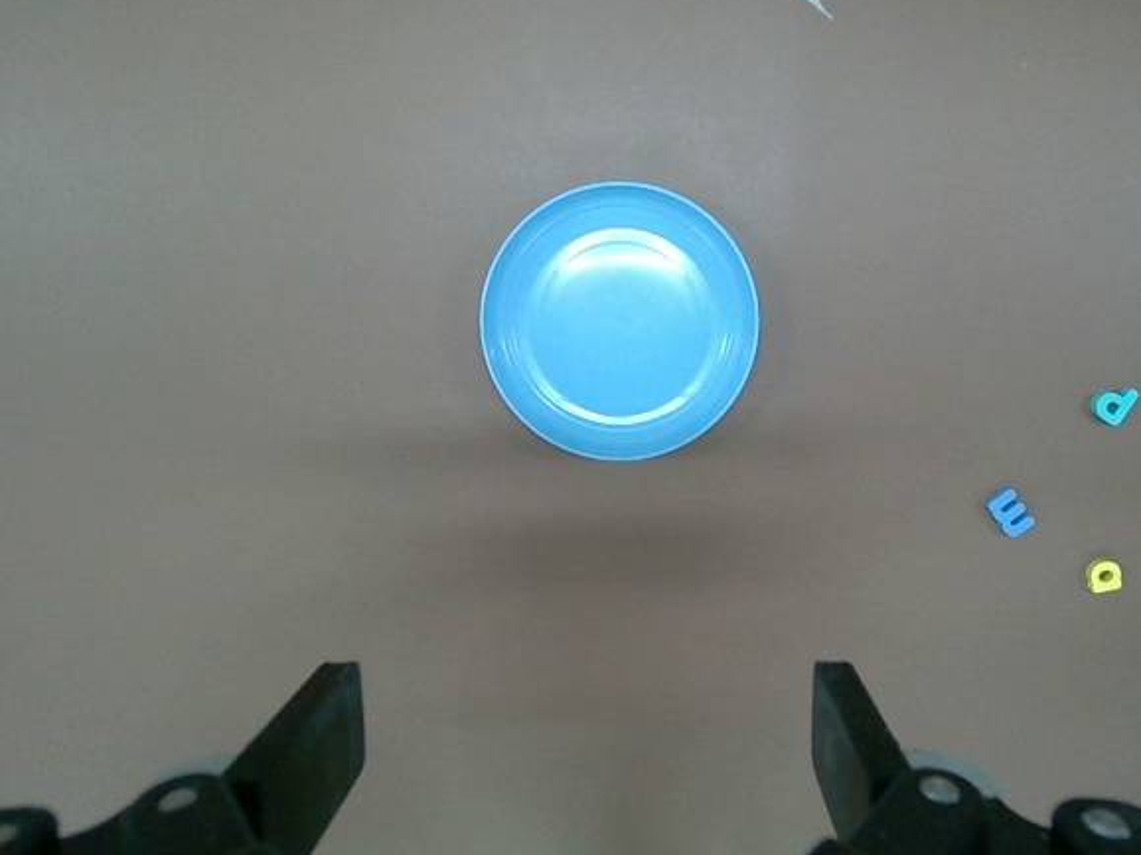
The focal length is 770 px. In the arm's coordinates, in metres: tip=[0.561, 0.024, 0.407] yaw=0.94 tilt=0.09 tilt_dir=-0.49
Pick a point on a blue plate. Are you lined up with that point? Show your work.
Blue plate: pixel (620, 303)
Where the gripper would land: (617, 378)
Error right in the picture ≈ 0.003 m
Error up in the picture ≈ 0.055 m
Picture right, in the arm's axes = (cos(yaw), sin(yaw)) = (cos(0.94), sin(0.94)) = (0.590, 0.808)
Picture up, in the arm's axes = (-sin(yaw), cos(yaw)) = (-0.808, 0.590)
Move = error right × picture right + error up × picture up = 0.003 × (0.590, 0.808) + 0.055 × (-0.808, 0.590) = (-0.043, 0.035) m
Goal = tip + move = (0.561, 0.024) + (-0.043, 0.035) = (0.518, 0.059) m
Length of the move = √((-0.043)² + 0.035²) = 0.055 m
Lined up (within 0.02 m)? 0.055 ≥ 0.02, so no
